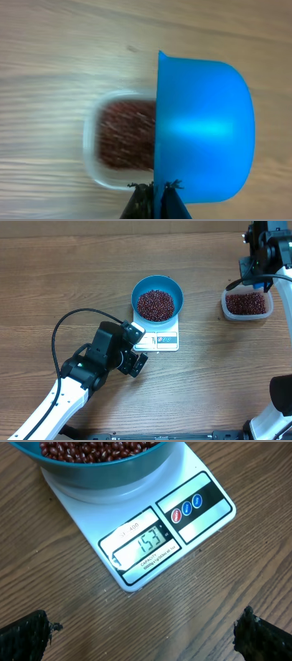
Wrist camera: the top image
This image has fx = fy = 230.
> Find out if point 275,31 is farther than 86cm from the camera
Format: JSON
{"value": false}
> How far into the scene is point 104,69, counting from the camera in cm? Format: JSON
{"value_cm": 33.0}
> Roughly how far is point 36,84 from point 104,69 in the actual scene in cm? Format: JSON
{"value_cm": 9.1}
